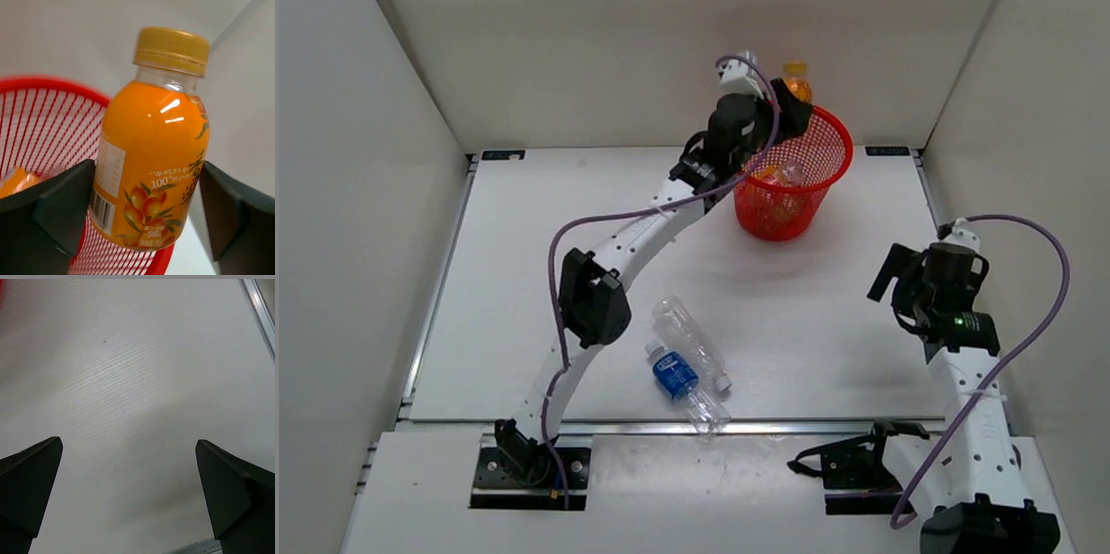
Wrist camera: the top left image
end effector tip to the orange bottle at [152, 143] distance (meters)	0.041
